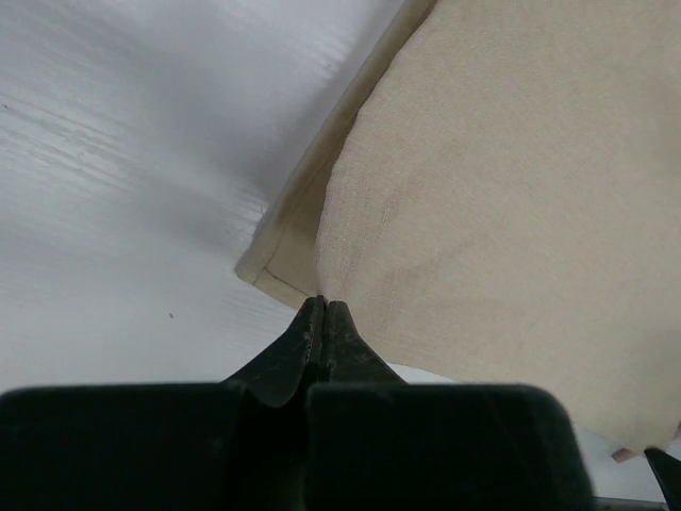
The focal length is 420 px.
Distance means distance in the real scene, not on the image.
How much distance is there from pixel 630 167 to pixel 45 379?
0.349 metres

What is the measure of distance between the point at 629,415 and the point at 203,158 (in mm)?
472

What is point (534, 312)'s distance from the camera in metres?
0.295

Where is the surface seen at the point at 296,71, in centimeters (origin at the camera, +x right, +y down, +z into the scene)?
(-2.0, -7.9, 17.4)

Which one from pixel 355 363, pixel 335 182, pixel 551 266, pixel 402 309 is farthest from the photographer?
pixel 551 266

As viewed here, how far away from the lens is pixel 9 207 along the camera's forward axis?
16.4cm

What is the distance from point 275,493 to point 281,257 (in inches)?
6.34

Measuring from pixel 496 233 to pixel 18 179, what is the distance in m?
0.234

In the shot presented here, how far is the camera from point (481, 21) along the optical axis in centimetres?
18.5

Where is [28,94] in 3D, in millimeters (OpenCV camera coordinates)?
(-114, -60, 149)

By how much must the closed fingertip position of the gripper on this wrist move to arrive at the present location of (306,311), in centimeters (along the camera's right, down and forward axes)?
(-0.5, -0.1, -2.3)

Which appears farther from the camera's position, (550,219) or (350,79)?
(550,219)

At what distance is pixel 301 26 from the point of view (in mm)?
166

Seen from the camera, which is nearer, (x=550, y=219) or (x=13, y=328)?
(x=13, y=328)

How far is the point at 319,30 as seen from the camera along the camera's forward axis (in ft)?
0.554

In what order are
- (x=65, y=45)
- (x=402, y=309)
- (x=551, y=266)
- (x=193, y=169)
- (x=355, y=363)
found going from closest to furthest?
(x=355, y=363)
(x=65, y=45)
(x=193, y=169)
(x=402, y=309)
(x=551, y=266)

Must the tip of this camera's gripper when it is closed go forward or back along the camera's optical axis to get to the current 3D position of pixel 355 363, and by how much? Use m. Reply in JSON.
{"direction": "back", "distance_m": 0.063}

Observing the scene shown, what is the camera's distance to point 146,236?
7.36 inches

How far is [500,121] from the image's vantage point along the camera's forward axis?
21.2 centimetres

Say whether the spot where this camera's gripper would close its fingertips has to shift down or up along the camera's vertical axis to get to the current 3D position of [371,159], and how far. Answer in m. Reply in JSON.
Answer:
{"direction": "up", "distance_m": 0.065}

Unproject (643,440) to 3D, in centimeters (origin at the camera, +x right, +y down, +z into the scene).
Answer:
(33.1, 19.7, 45.5)

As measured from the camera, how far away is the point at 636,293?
32.2cm

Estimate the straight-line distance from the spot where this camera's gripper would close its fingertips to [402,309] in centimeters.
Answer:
10.8

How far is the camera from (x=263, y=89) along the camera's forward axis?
0.173 meters

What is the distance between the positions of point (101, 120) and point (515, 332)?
0.279 m

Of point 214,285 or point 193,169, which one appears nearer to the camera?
point 193,169

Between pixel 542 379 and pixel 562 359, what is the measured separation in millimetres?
23
